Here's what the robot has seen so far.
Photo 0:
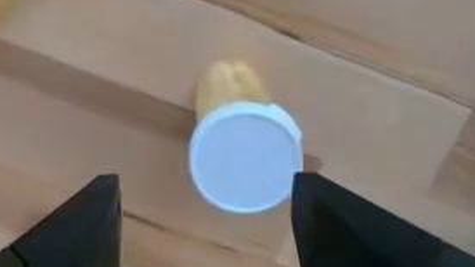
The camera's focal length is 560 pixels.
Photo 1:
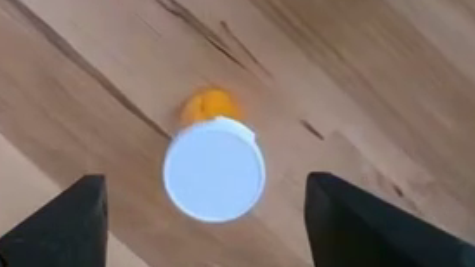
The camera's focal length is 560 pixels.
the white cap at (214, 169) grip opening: 2.6 cm
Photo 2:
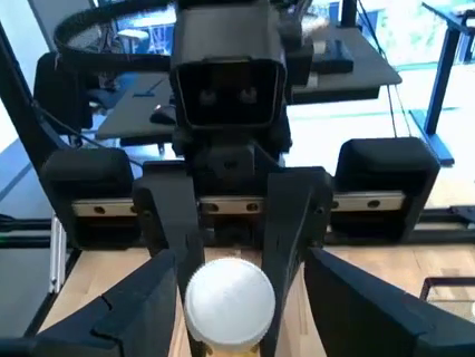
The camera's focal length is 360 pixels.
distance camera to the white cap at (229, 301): 10.8 cm
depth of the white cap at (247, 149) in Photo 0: 13.5 cm
